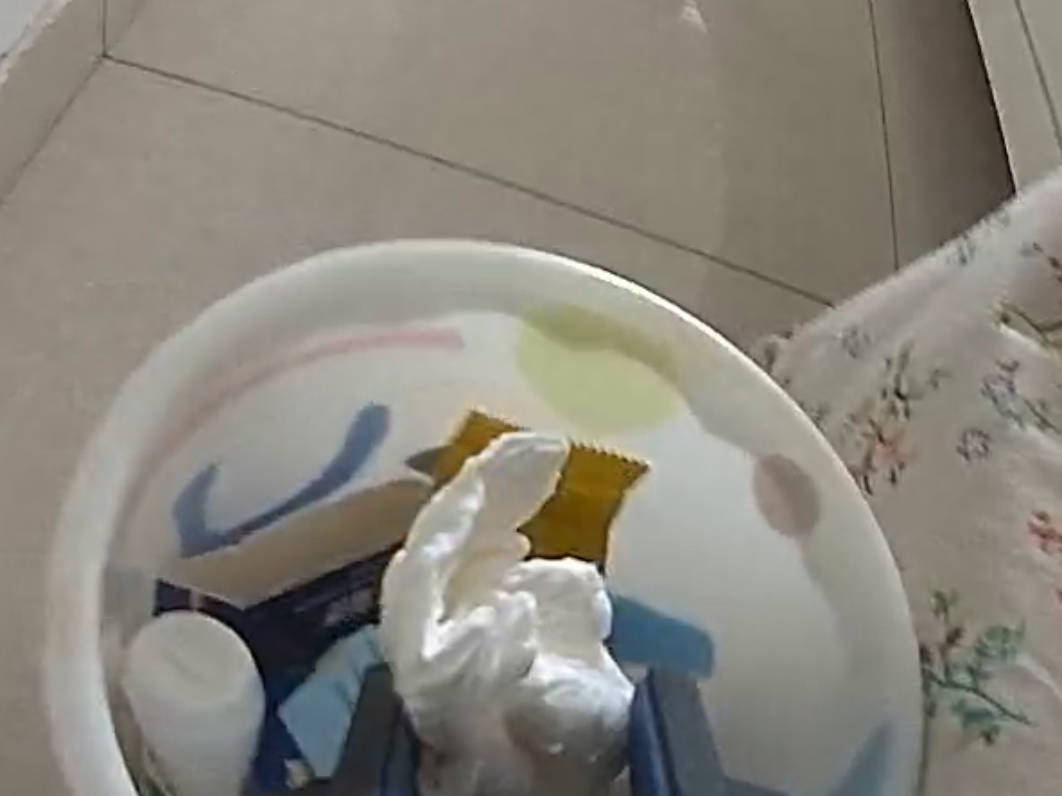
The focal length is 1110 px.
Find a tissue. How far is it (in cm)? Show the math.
Position in the image: (519, 703)
Edge pixels: (392, 670), (610, 611)
Size in the image = sqrt((610 - 392)^2 + (670 - 611)^2) = 226 px
Actual size ≈ 2.4 cm
Distance from the camera = focal length * actual size / size in the image = 1110 * 2.4 / 226 = 11.8 cm
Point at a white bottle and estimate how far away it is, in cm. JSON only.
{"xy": [191, 671], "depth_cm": 24.5}
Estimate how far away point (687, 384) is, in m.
0.274
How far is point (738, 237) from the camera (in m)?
0.767
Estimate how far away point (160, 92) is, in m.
0.673
